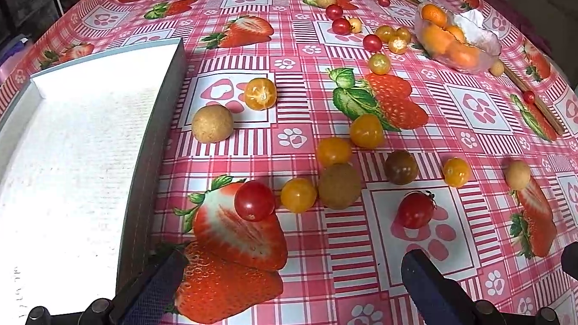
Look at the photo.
The position of the red cherry tomato @ (254, 201), relative to the brown longan @ (340, 186) in the camera's left/right, up/down and forward/back directions, is 4.5 cm to the left, 0.8 cm down and 0.3 cm back.
The translation of the red cherry tomato @ (254, 201) that puts it where the yellow tomato @ (298, 195) is, in camera coordinates, is 2.3 cm to the right, 0.3 cm up and 0.4 cm forward.
